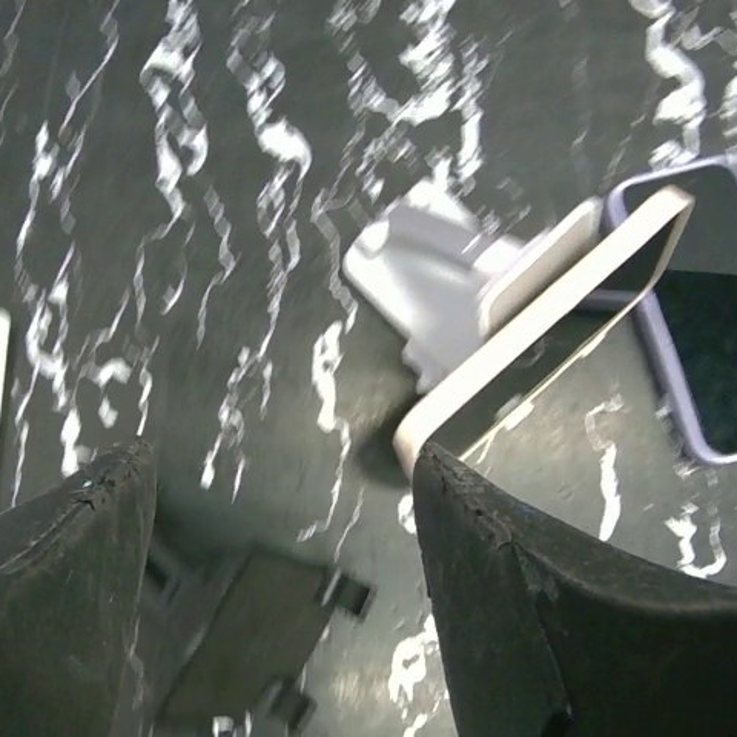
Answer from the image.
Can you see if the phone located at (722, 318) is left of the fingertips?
No.
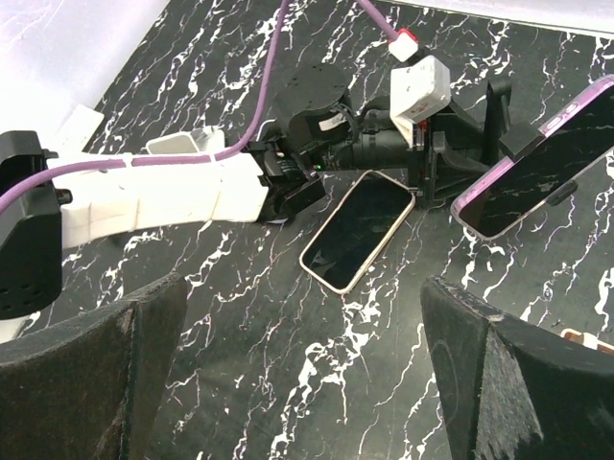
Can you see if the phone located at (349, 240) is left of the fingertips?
No.
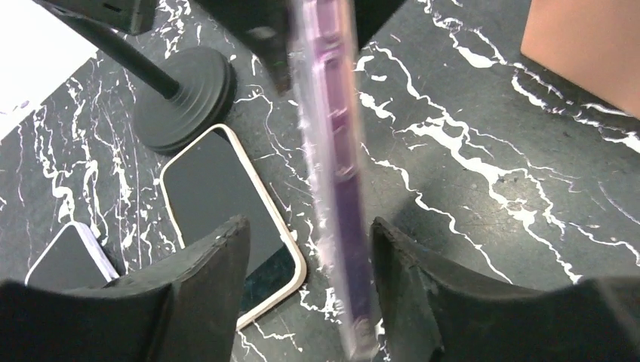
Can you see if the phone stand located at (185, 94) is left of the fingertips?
Yes.
